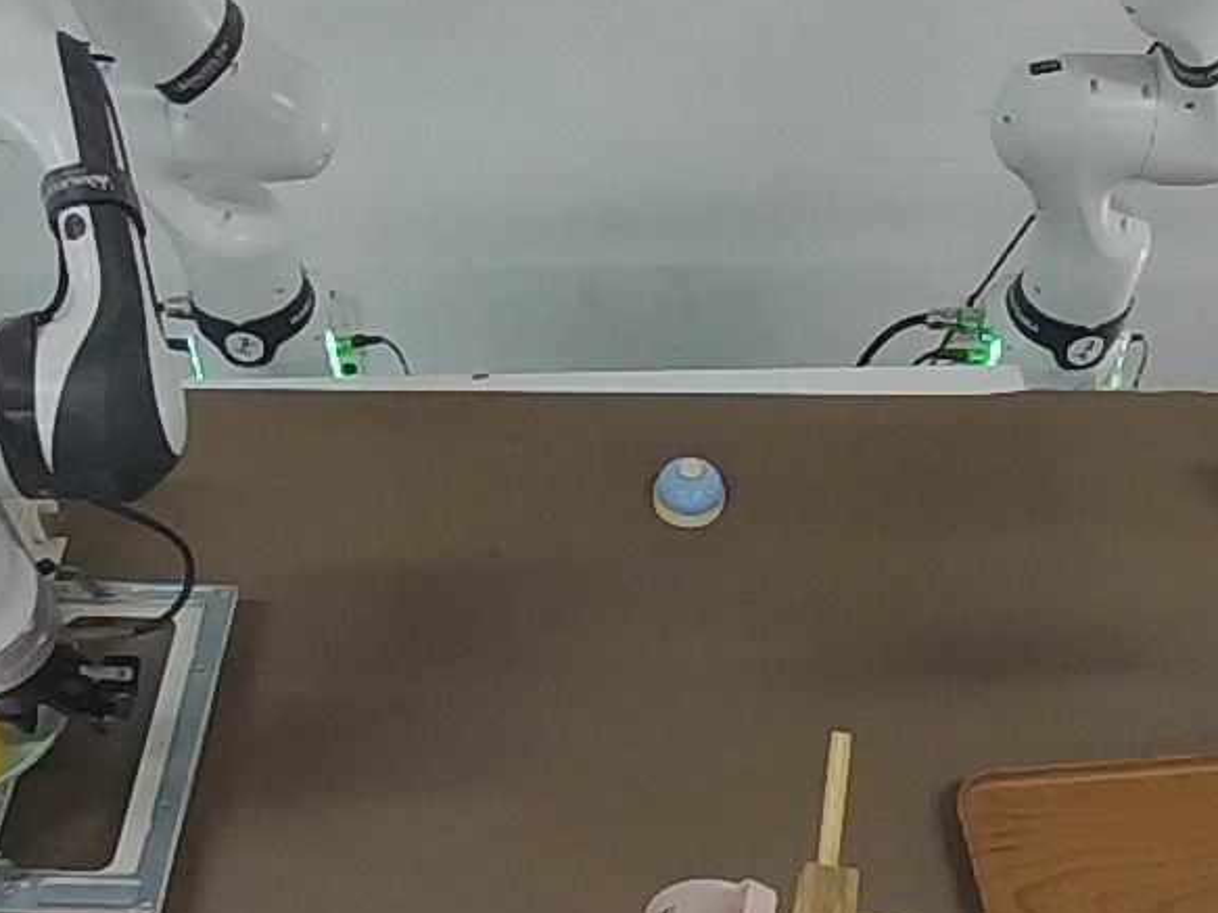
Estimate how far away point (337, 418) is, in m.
1.217
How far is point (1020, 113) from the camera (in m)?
1.124
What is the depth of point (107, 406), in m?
0.665
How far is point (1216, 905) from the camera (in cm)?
93.7
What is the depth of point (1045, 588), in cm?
111.1
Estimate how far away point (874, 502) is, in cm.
117.0
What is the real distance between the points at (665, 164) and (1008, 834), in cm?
114.9
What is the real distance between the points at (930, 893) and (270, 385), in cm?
78.1
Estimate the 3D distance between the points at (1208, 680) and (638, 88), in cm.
106.8
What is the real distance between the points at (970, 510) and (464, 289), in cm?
101.8
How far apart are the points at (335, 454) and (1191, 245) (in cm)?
136.4
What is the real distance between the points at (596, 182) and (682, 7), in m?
0.269
